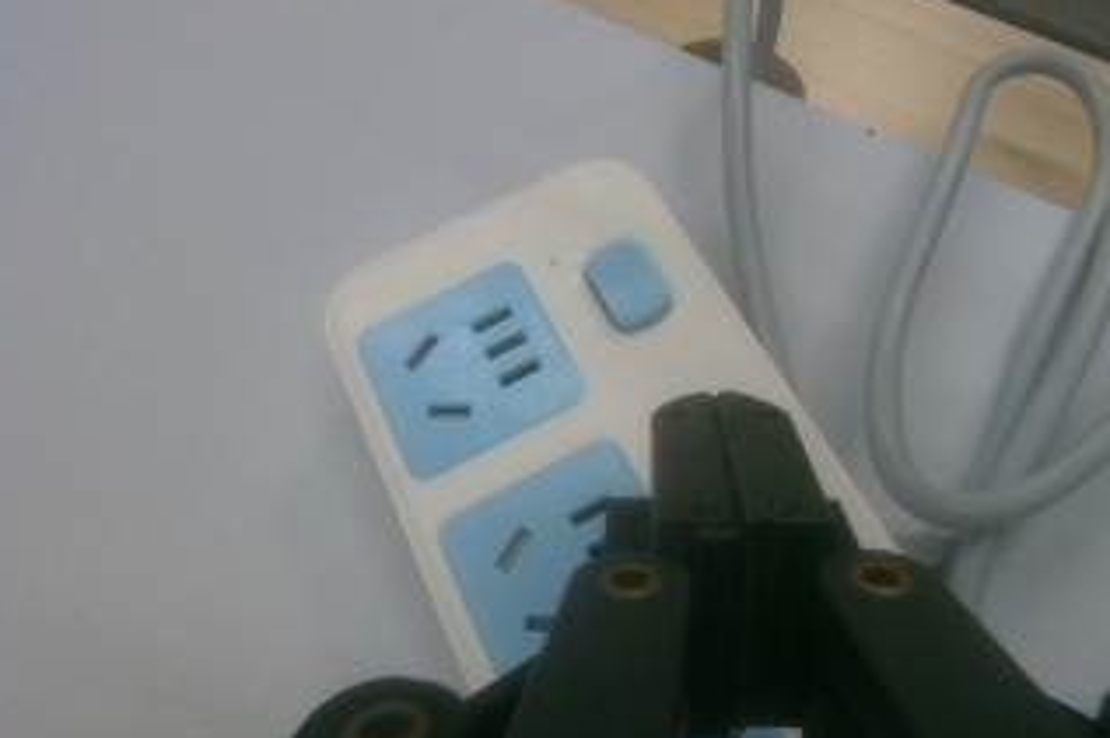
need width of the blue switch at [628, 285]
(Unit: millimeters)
13 mm

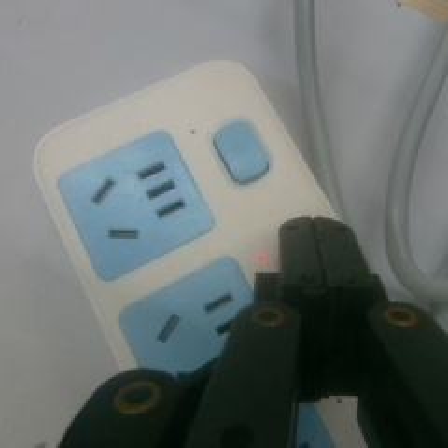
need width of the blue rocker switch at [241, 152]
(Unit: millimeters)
12 mm

